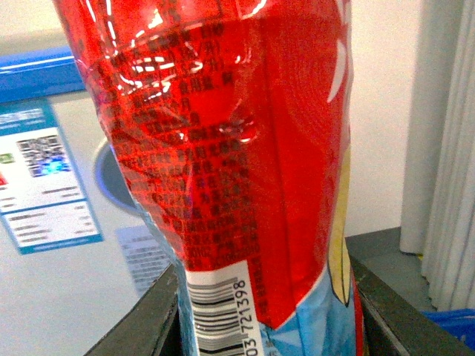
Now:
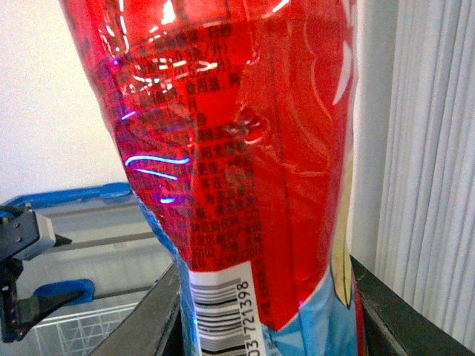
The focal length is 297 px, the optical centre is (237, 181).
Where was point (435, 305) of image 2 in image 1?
out of view
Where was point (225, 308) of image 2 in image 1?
moved
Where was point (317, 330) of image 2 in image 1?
moved
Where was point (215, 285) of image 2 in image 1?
moved
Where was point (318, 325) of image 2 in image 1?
moved
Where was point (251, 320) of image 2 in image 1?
moved
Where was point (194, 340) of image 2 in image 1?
moved
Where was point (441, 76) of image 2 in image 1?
out of view
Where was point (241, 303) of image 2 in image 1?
moved
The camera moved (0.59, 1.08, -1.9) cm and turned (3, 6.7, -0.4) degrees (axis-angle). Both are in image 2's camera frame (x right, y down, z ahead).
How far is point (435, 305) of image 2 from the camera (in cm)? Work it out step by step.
In image 1: out of view, so can't triangulate
Estimated depth ≈ 60.2 cm
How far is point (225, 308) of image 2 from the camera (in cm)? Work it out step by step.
In image 1: it moved, so can't triangulate
Estimated depth ≈ 6.2 cm
